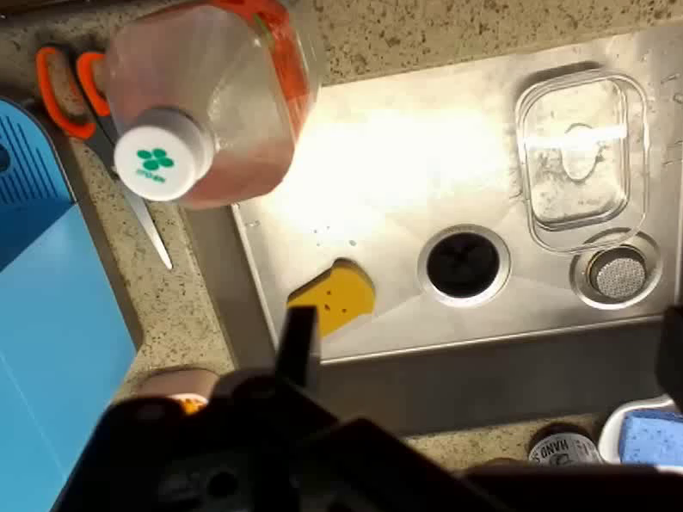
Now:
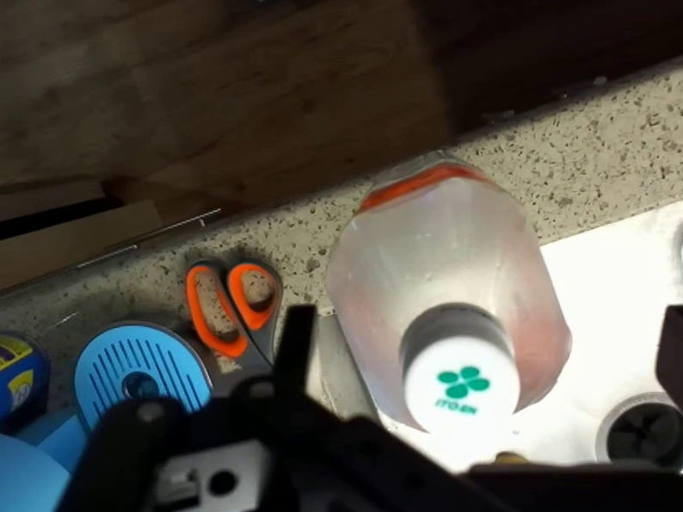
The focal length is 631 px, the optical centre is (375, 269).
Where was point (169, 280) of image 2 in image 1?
[20, 56]
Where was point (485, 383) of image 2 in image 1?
[170, 162]
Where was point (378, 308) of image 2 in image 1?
[129, 102]
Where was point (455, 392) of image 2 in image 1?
[149, 166]
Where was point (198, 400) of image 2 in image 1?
[46, 172]
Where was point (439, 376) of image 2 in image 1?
[138, 152]
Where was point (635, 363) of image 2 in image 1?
[460, 195]
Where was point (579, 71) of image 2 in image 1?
out of view
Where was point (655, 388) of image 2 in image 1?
[474, 221]
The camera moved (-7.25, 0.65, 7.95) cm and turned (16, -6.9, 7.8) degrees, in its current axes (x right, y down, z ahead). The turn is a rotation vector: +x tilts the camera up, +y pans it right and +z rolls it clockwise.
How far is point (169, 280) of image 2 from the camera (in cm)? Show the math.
In image 1: (20, 56)
Lens distortion: small
Corrected for the turn = (20, 56) rotated by (-16, 6.9, -7.8) degrees = (115, 286)
Disparity in x = 115 − 169 = -54 px
Pixels from centre = 115 − 375 = -260 px
Depth = (focal length × move right − pixels from centre × move ahead) ÷ disparity = (631 × (-7.25) − (-260) × 7.95) ÷ (-54) = (-4574.75 − (-2067)) ÷ (-54) = -2507.75 ÷ (-54) = 46.4 cm
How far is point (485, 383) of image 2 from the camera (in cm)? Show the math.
In image 1: (170, 162)
Lens distortion: small
Corrected for the turn = (170, 162) rotated by (-16, 6.9, -7.8) degrees = (252, 363)
Disparity in x = 252 − 485 = -233 px
Pixels from centre = 252 − 375 = -123 px
Depth = (focal length × move right − pixels from centre × move ahead) ÷ disparity = (631 × (-7.25) − (-123) × 7.95) ÷ (-233) = (-4574.75 − (-977.85)) ÷ (-233) = -3596.9 ÷ (-233) = 15.4 cm
